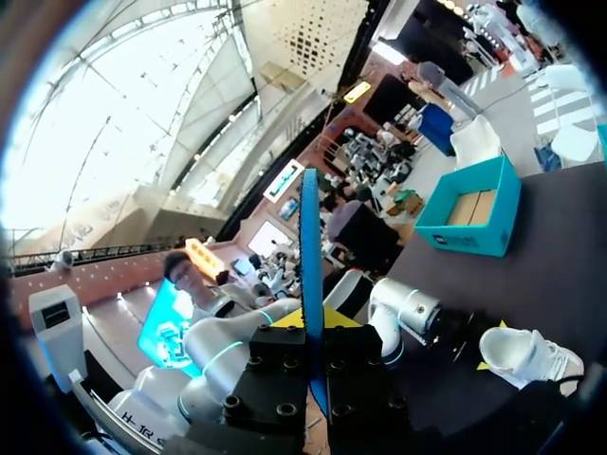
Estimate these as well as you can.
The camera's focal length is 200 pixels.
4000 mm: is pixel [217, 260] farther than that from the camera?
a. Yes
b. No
a. Yes

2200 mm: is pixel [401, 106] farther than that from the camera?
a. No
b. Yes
b. Yes

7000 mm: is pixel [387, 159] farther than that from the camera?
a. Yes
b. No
b. No

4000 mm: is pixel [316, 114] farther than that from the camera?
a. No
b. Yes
b. Yes

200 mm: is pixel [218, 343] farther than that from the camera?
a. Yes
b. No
a. Yes

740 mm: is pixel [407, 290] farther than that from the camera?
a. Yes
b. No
b. No

